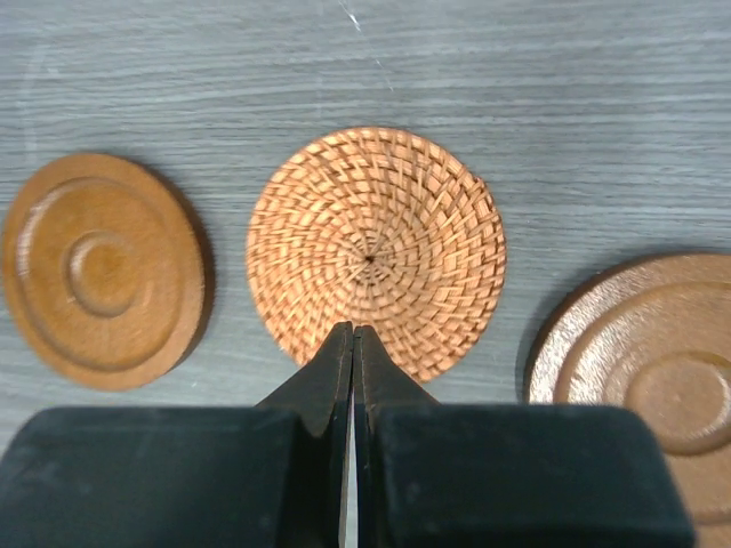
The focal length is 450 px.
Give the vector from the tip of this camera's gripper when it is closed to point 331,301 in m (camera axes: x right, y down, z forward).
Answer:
(-0.009, -0.008, 0.036)

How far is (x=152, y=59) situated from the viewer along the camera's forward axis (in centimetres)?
19.4

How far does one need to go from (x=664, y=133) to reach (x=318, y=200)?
0.422ft

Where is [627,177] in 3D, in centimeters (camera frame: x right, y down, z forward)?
(9.7, -3.7, 16.2)

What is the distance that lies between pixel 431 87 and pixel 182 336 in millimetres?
147

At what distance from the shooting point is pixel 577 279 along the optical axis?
6.69 inches

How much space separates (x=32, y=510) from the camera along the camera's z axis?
3.0 cm

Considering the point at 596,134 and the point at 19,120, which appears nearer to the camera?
the point at 596,134

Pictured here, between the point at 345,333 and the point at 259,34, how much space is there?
132 millimetres

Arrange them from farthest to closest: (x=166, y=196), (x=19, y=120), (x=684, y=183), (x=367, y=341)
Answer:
(x=19, y=120) → (x=166, y=196) → (x=684, y=183) → (x=367, y=341)

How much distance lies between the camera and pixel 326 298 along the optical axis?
0.186 meters

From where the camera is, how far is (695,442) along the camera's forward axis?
0.162 m

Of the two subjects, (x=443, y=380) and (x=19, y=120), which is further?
(x=19, y=120)

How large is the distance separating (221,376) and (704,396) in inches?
7.66

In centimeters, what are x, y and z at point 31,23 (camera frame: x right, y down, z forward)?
(-15.1, -11.7, 20.4)

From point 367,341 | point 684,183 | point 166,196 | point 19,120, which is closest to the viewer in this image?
point 367,341

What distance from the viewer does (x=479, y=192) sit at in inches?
6.61

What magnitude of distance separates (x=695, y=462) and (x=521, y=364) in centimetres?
6.8

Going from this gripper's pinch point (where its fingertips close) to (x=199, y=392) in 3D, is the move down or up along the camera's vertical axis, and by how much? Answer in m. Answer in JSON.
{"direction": "down", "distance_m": 0.036}

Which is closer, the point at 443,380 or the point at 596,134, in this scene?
the point at 596,134

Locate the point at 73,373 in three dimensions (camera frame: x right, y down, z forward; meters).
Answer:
(-0.136, 0.045, 0.212)

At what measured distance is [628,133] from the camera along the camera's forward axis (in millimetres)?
159

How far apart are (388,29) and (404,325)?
11.6 centimetres

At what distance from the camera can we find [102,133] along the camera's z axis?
0.670ft

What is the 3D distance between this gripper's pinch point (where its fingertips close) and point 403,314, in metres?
0.037

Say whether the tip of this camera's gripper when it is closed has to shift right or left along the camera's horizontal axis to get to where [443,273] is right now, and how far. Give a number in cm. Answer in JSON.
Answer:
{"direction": "right", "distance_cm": 3.5}

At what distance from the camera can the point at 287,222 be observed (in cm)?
18.5
